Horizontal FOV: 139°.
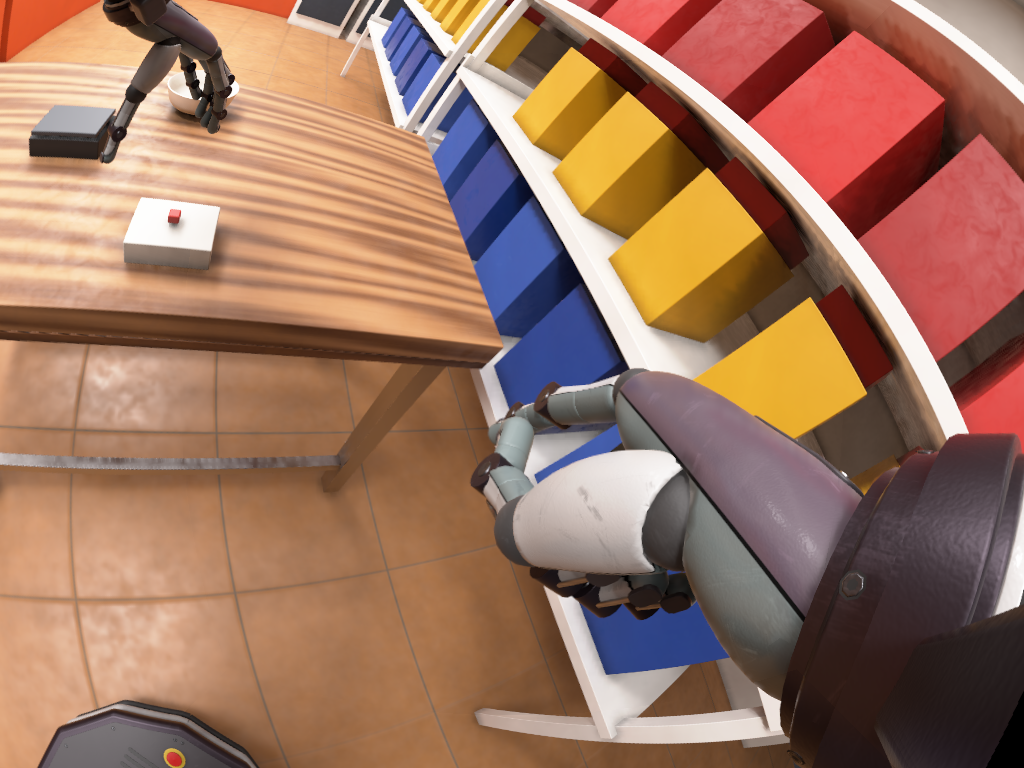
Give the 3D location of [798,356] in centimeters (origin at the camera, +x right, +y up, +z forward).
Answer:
(45.5, 4.4, 56.3)

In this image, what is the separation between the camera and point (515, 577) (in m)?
1.450

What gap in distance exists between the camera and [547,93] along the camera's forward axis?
1.000 metres

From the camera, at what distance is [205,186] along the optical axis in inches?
18.59

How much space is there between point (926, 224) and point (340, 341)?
875mm

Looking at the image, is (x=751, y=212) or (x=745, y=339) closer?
(x=751, y=212)

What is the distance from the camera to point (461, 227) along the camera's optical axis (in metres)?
1.220

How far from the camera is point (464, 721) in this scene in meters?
1.021

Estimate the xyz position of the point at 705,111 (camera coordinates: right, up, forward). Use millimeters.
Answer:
(350, 493, 596)

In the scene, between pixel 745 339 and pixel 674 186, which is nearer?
pixel 674 186

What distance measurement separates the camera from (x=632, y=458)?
0.088 metres

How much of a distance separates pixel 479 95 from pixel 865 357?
4.090 feet

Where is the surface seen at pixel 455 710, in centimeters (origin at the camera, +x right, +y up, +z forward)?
(-17.6, -101.5, 103.1)

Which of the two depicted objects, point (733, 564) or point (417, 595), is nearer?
point (733, 564)

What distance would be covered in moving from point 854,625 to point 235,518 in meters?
1.301

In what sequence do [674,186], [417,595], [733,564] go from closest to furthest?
[733,564] → [674,186] → [417,595]

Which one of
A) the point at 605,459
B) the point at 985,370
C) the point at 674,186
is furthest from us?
the point at 674,186

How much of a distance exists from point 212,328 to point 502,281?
0.757m

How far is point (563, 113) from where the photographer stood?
38.09 inches

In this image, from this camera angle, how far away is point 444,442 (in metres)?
1.594

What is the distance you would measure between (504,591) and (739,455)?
1.510 m

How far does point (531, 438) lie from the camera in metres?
0.177

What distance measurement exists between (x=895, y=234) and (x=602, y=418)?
2.121 feet
